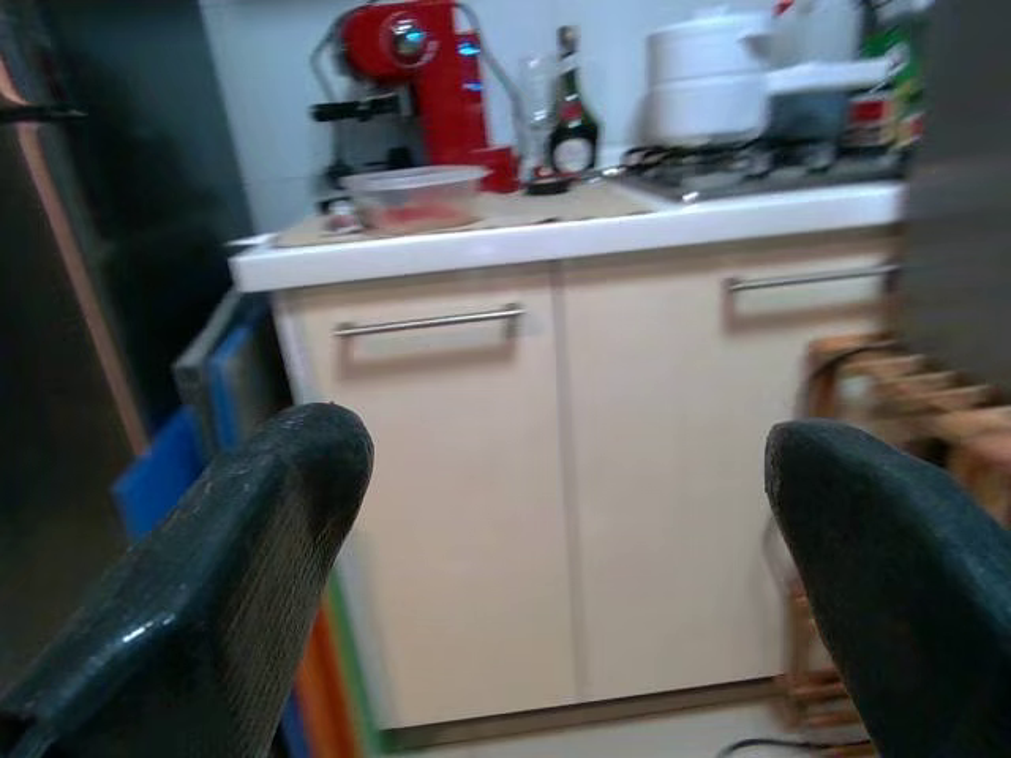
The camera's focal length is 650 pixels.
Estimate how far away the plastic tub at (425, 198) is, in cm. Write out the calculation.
True size ≈ 13.4 cm
Edges: (357, 206), (476, 193)
Size in the image = √((476 − 357)² + (206 − 193)²) = 120 px
Depth = focal length × true size ÷ size in the image = 650 × 13.4 ÷ 120 = 72.6 cm
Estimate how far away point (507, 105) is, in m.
1.143
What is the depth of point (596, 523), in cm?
86.1
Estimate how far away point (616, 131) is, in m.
1.199
